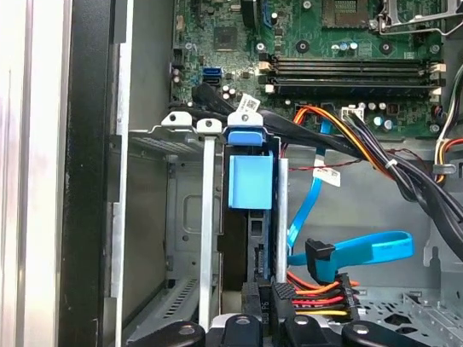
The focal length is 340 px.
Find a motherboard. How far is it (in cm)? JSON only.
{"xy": [283, 32], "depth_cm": 30.9}
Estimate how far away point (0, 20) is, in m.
0.347
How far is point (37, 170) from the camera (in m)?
0.338
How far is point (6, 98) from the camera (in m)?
0.343
